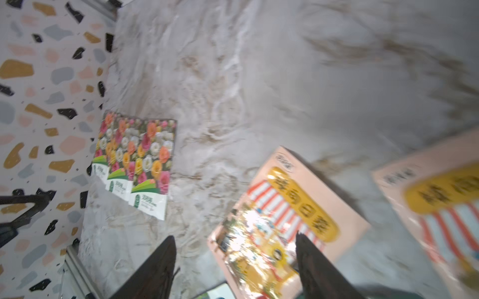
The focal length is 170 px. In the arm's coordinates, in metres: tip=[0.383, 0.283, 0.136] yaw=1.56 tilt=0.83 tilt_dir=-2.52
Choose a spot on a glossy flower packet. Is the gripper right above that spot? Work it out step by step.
Glossy flower packet: at (135, 144)
Going straight down, the gripper lands at: (291, 212)
Offset right in the picture ≈ -0.333 m
Offset up in the picture ≈ 0.103 m
Picture right, in the arm's axes = (cos(yaw), sin(yaw)) = (cos(1.56), sin(1.56)) = (0.011, 1.000)
Picture up, in the arm's axes = (-sin(yaw), cos(yaw)) = (-1.000, 0.011)
Move = offset right × picture right + offset up × picture up = -0.333 × (0.011, 1.000) + 0.103 × (-1.000, 0.011) = (-0.107, -0.332) m
New position = tip + move = (0.383, 0.283) + (-0.107, -0.332) = (0.276, -0.049) m
Distance to move = √((-0.107)² + (-0.332)²) = 0.349 m
Lined up (within 0.02 m)? 0.349 ≥ 0.02, so no
